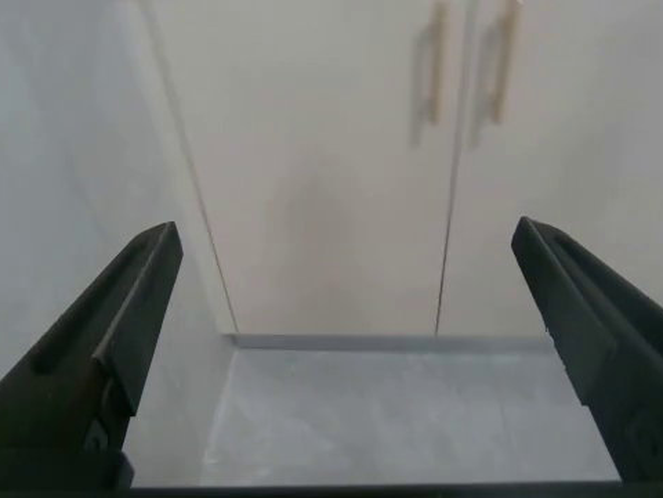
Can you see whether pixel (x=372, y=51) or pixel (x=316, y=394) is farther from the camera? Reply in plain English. Of pixel (x=372, y=51) and pixel (x=316, y=394), the one farther from the camera is pixel (x=316, y=394).
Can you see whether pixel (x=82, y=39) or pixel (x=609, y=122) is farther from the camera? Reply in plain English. Of pixel (x=82, y=39) and pixel (x=609, y=122), the one farther from the camera is pixel (x=609, y=122).
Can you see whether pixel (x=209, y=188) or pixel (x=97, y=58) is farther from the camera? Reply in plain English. Of pixel (x=209, y=188) and pixel (x=97, y=58), the one farther from the camera is pixel (x=209, y=188).
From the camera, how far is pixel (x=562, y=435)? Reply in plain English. The scene depth at pixel (x=562, y=435) is 86.0 centimetres.
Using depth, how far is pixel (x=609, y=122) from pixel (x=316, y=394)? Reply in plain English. As the crow flies, pixel (x=609, y=122) to pixel (x=316, y=394) is 71.4 centimetres.
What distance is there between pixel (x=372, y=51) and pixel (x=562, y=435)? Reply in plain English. The direct distance between pixel (x=372, y=51) and pixel (x=562, y=435) works out to 76.9 centimetres.
